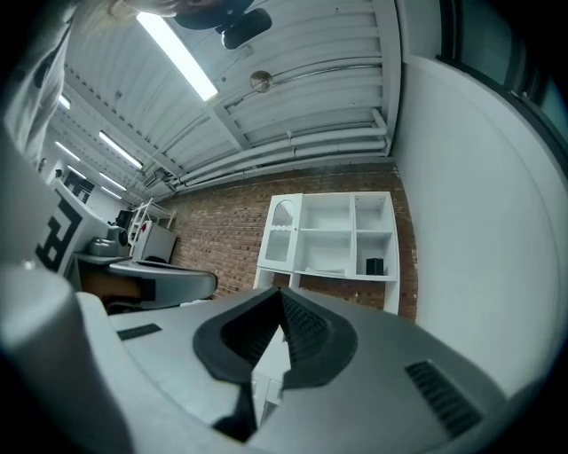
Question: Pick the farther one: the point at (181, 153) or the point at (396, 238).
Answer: The point at (181, 153).

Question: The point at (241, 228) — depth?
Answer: 5.5 feet.

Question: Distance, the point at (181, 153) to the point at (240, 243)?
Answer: 7.5 feet.

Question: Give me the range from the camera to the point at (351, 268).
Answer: 2.6 feet.

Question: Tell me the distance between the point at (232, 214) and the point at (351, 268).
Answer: 5.4 feet.

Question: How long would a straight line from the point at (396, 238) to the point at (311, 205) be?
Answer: 2.4 feet.

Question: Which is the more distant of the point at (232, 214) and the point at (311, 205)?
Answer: The point at (232, 214).

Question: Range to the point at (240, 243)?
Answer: 5.2 feet.

